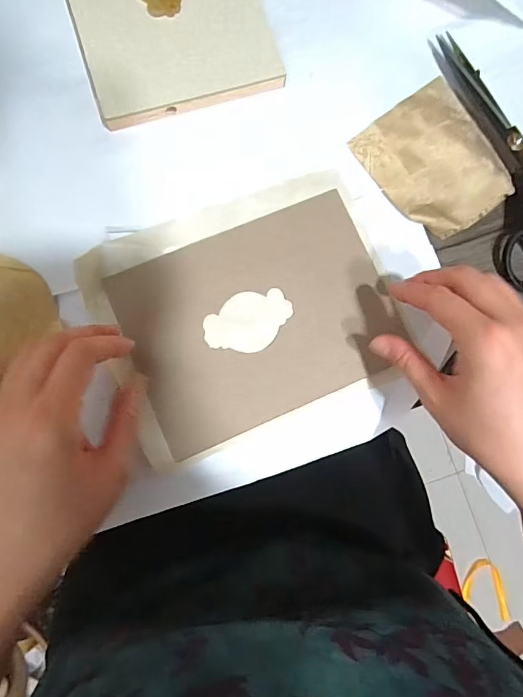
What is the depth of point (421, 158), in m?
0.362
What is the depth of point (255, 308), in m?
0.342
